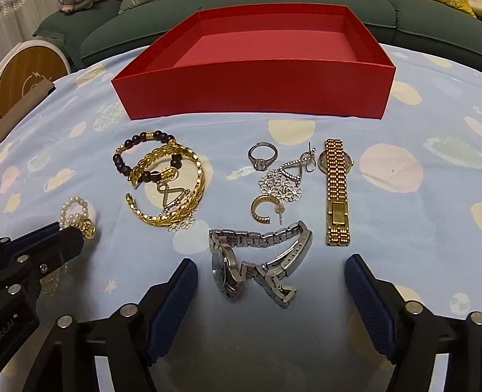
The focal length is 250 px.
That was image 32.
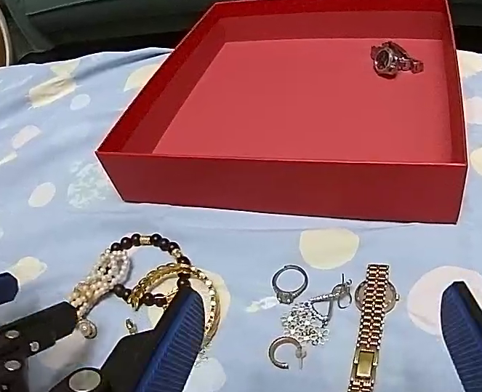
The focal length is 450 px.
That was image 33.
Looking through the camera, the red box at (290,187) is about 264 mm away.
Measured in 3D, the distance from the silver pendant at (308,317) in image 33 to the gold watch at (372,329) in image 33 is 35 mm.
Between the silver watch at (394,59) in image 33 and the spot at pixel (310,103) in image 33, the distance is 84 mm.
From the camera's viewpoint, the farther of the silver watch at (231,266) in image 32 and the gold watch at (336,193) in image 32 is the gold watch.
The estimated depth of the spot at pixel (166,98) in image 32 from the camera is 197 mm.
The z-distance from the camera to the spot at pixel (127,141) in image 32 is 201 mm.
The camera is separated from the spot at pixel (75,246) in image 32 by 121 mm.
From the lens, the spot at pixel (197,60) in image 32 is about 284 mm away.
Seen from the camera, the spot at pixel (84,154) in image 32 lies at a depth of 213 mm.
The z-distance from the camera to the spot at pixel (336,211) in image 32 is 129 mm.
